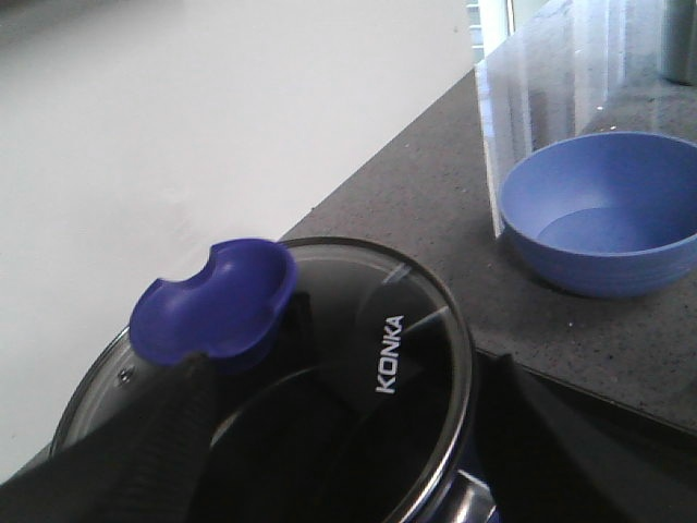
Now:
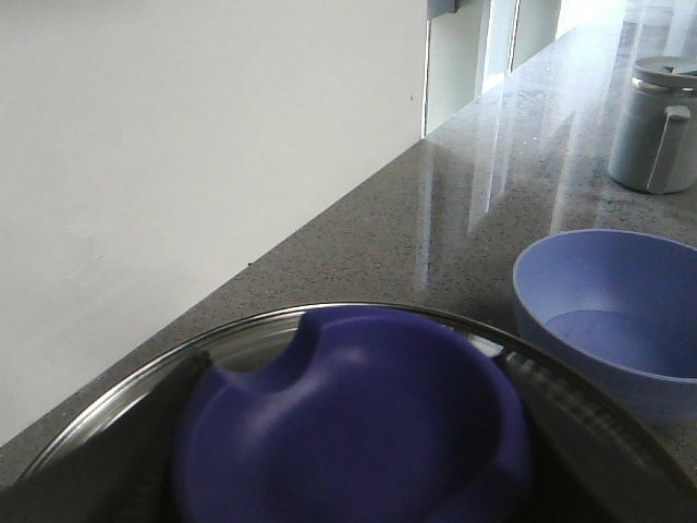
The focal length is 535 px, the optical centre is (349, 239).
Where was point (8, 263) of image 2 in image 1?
[126, 228]
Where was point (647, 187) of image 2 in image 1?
[688, 79]
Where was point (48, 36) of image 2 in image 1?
[119, 67]
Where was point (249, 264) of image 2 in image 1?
[312, 208]
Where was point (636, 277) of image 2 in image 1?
[631, 173]
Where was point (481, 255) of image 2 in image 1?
hidden
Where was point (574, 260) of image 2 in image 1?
[571, 167]
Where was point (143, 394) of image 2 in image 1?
on the gripper
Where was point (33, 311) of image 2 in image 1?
[150, 259]
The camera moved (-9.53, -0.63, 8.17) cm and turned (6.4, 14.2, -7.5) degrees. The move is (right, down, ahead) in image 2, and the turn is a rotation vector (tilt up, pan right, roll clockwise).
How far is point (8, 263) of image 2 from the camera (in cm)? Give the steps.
Same point in image 1: (126, 228)
Lens distortion: small
Without the rotation = (126, 228) rotated by (-6.4, -14.2, 7.5) degrees = (-52, 248)
Parallax in x = -52 - 8 = -60 px
Pixels from centre = -52 - 349 = -401 px
Depth = (focal length * move right - pixels from centre * move ahead) / parallax = (535 * (-9.53) - (-401) * 8.17) / (-60) = (-5098.55 - (-3276.17)) / (-60) = -1822.38 / (-60) = 30.4 cm
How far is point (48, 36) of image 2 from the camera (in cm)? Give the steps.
Same point in image 1: (119, 67)
Lens distortion: small
Without the rotation = (119, 67) rotated by (-6.4, -14.2, 7.5) degrees = (-23, 70)
Parallax in x = -23 - 48 = -71 px
Pixels from centre = -23 - 349 = -372 px
Depth = (focal length * move right - pixels from centre * move ahead) / parallax = (535 * (-9.53) - (-372) * 8.17) / (-71) = (-5098.55 - (-3039.24)) / (-71) = -2059.31 / (-71) = 29.0 cm
